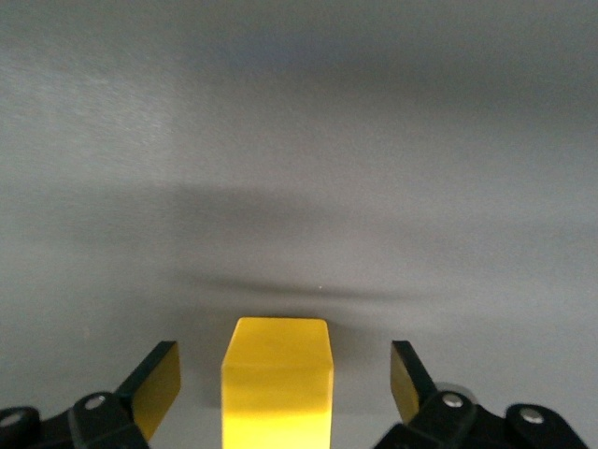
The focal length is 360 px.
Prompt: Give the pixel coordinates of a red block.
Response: not found

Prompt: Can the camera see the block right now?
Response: yes

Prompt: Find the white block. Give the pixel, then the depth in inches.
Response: not in frame

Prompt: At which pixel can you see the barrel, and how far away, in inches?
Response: no barrel in view

